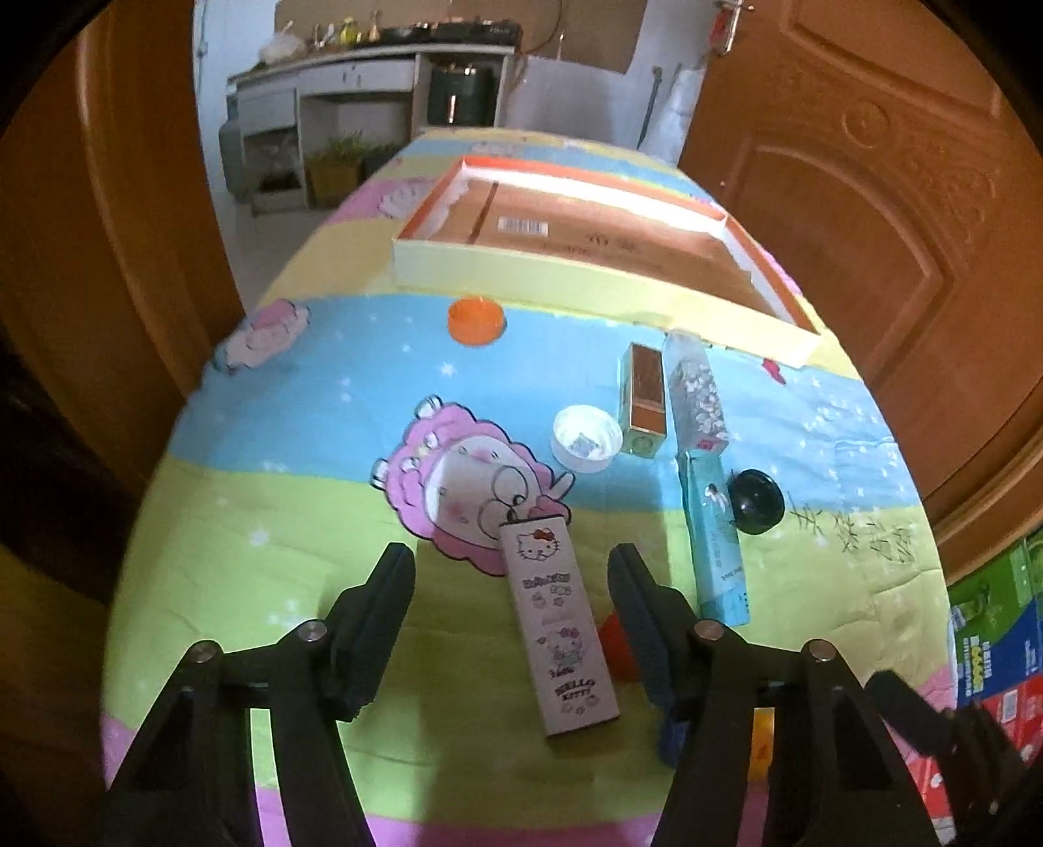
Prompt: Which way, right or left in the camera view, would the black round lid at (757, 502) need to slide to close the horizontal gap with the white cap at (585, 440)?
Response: left

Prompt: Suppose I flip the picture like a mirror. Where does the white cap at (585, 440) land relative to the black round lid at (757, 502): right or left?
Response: right

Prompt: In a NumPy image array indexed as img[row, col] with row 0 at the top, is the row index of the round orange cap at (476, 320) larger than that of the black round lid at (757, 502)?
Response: no

